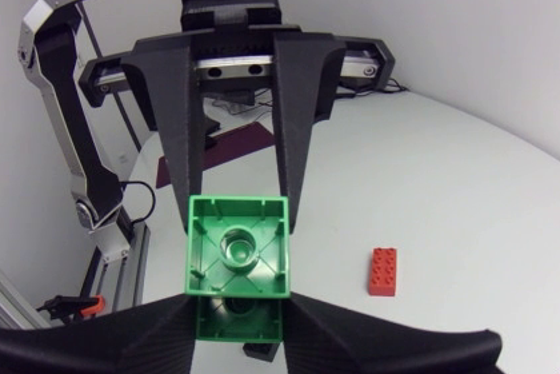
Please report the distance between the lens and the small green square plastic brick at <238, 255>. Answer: around 9.8 cm
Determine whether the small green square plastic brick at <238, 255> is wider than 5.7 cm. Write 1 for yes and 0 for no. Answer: 0
